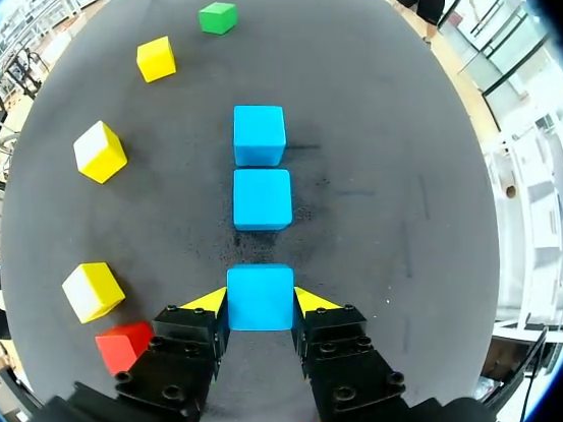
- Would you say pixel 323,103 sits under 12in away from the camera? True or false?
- True.
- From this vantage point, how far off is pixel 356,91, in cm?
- 16.6cm.
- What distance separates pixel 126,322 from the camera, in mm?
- 107mm.
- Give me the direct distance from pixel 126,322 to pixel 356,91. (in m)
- 0.266m.
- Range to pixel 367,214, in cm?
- 14.3cm.
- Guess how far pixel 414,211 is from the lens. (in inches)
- 5.8in.
